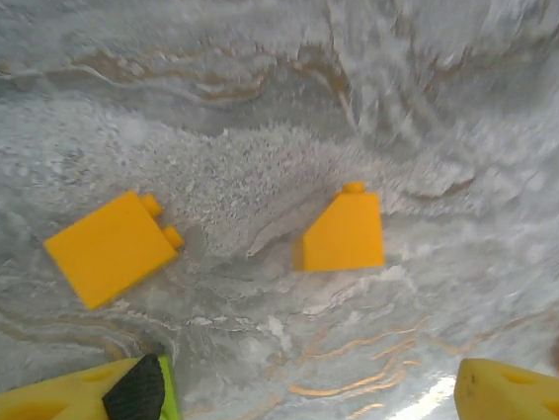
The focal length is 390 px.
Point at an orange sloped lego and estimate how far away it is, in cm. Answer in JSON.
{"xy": [342, 231], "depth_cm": 14.8}
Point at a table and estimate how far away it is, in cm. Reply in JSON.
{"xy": [277, 86], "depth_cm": 18.3}
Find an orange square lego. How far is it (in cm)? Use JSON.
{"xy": [109, 247], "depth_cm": 14.8}
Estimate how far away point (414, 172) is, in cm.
19.0
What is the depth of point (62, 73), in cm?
16.8
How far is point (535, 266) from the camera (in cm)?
19.5
